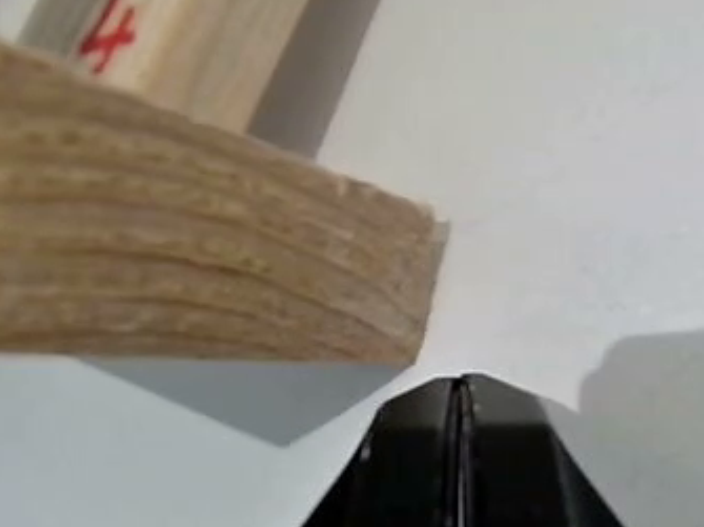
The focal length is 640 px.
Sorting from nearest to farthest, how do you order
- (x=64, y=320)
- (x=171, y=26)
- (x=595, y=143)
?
(x=64, y=320)
(x=595, y=143)
(x=171, y=26)

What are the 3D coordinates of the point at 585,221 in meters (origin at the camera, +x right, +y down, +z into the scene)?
(0.035, -0.007, 0.094)

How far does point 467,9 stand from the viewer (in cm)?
11.9

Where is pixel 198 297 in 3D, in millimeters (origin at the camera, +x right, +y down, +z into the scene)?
(-18, 4, 80)

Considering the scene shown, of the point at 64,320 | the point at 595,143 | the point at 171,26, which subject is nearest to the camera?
the point at 64,320

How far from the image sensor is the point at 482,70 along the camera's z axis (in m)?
0.114

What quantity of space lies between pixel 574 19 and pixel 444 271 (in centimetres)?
4.6

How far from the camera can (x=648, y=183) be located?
90 millimetres

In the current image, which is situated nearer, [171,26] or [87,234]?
[87,234]

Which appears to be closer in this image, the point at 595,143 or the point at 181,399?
the point at 595,143

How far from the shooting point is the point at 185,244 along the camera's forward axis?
78mm

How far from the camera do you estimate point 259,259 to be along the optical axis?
0.086 meters

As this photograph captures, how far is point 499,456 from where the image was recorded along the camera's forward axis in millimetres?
72

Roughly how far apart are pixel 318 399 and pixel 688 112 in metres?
0.076

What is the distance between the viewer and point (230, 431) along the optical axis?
0.127 meters

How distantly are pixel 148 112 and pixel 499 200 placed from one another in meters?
0.054

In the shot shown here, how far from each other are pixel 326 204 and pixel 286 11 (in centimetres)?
5.2

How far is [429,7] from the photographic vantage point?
0.125 m

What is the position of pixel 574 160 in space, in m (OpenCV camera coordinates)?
(0.035, -0.016, 0.098)

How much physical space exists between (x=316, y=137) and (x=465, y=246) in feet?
0.142

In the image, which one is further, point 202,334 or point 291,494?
point 291,494

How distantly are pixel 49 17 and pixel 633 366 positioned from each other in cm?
14.5

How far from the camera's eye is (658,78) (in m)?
0.093
